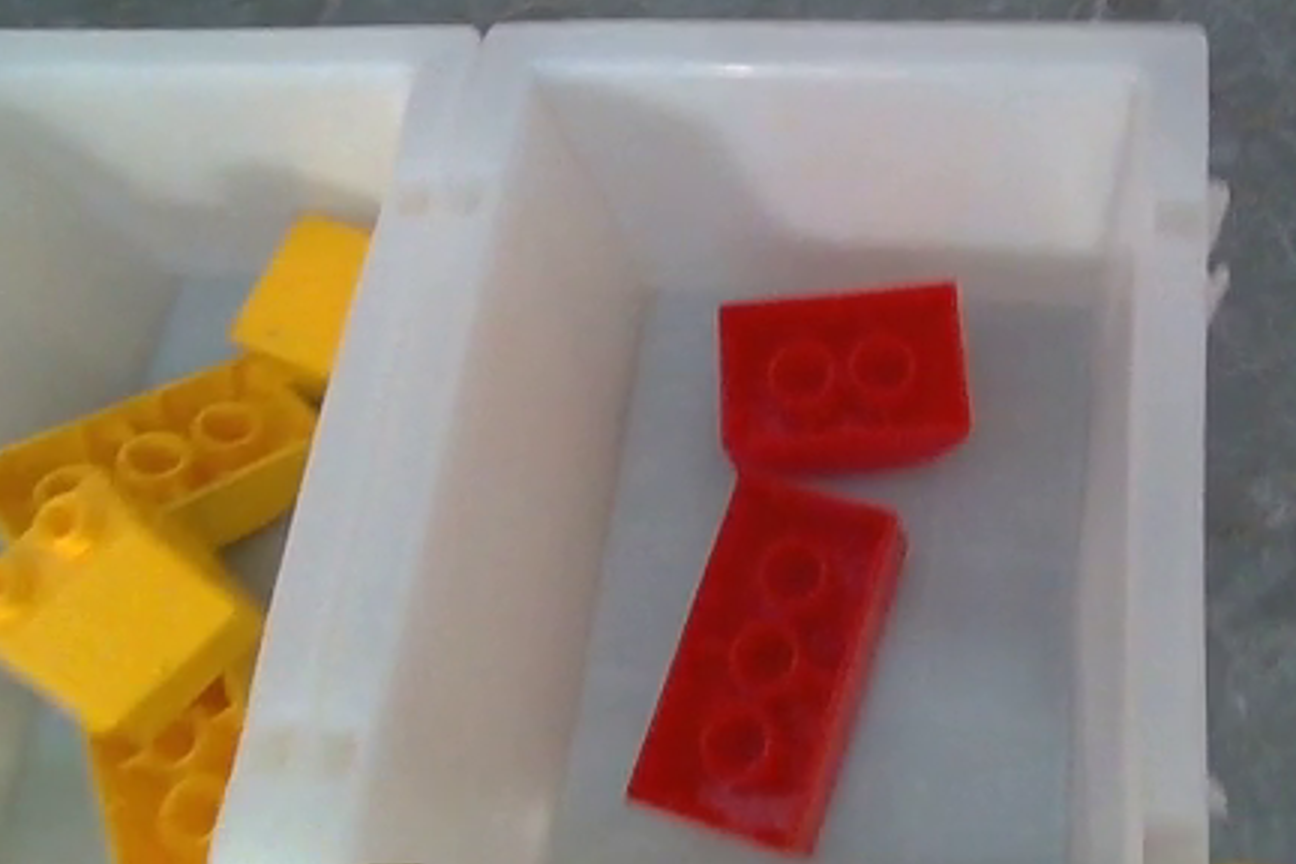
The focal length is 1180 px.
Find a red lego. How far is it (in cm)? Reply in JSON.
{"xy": [757, 703], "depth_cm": 21.1}
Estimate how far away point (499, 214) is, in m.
0.187
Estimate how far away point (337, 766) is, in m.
0.158
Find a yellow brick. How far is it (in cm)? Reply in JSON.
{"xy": [292, 319], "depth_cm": 23.9}
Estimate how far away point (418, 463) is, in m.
0.172
